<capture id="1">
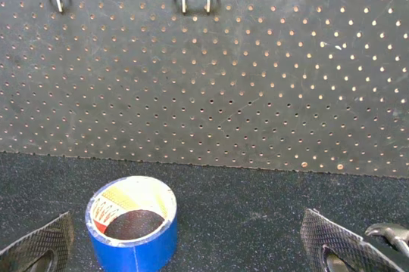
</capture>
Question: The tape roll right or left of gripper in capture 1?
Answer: left

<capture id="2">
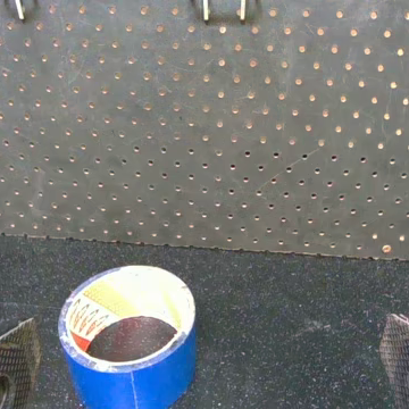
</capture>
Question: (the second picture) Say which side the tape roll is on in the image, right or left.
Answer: left

